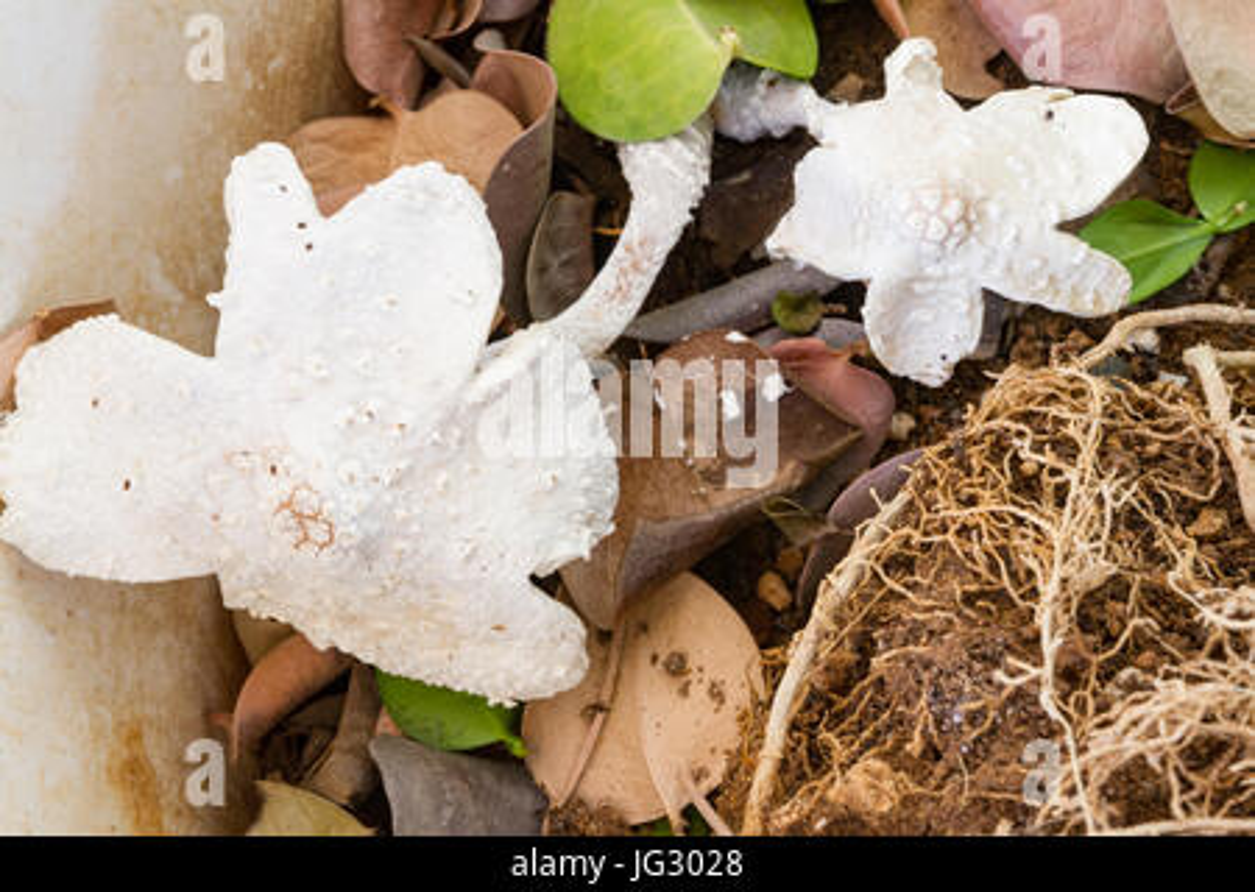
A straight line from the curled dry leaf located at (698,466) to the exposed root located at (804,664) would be 4.8 cm long.
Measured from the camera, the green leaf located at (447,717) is 40.7 cm away.
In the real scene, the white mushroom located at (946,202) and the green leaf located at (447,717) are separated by 14.0 cm, point to point.
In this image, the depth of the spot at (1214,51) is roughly 38.9 cm.
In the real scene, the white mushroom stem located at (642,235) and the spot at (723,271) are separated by 2.9 cm, point to point.
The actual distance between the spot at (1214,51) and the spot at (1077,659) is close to 12.4 cm.
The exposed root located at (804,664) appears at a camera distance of 37.0 cm.
